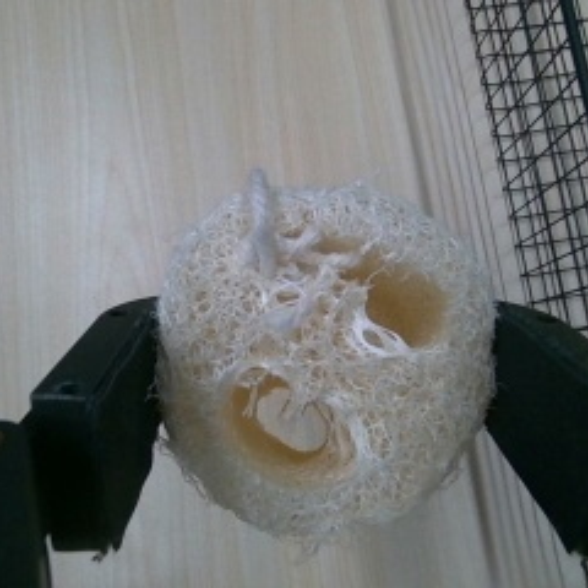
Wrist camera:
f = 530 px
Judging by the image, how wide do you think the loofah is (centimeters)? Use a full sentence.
The real-world width of the loofah is close to 5 cm.

